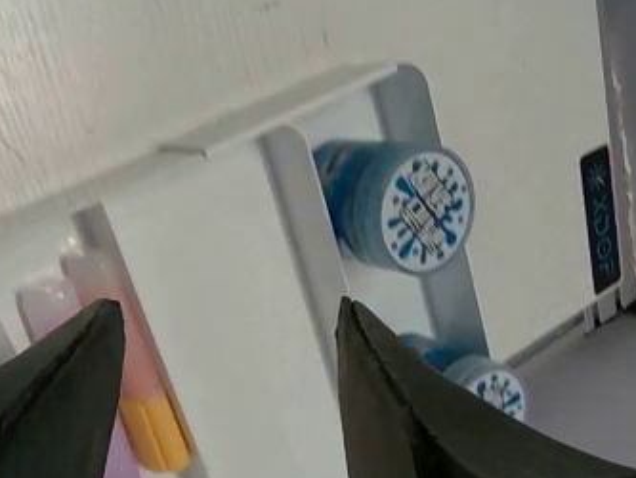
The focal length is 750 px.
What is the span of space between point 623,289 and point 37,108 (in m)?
0.489

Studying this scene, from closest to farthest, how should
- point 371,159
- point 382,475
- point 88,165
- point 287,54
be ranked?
1. point 382,475
2. point 88,165
3. point 371,159
4. point 287,54

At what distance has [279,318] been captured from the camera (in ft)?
1.337

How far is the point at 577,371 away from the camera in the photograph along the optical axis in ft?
1.958

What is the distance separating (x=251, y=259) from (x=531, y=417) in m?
0.278

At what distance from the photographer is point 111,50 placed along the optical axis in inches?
13.25

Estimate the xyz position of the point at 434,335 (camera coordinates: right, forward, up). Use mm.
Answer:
(73, 482, -61)

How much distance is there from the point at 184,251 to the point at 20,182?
0.086m

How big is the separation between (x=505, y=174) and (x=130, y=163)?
10.27 inches

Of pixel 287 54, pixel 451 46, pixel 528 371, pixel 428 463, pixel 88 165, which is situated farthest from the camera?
pixel 528 371

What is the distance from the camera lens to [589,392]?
0.573 metres

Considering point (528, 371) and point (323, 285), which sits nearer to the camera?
point (323, 285)

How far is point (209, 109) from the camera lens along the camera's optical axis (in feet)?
1.213

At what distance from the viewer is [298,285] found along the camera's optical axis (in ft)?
1.352

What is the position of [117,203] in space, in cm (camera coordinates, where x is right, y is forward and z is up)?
(-9.4, 34.3, 1.7)

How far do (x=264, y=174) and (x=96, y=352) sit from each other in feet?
0.887

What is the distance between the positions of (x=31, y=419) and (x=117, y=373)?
0.179 ft

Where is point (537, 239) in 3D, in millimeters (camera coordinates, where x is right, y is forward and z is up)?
(151, 531, -1)

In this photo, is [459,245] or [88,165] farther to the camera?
[459,245]

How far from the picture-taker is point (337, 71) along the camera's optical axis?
1.321 ft

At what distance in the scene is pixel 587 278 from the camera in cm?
57.2

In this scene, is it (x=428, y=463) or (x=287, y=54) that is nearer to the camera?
(x=428, y=463)

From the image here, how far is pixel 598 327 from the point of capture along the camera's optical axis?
24.70 inches
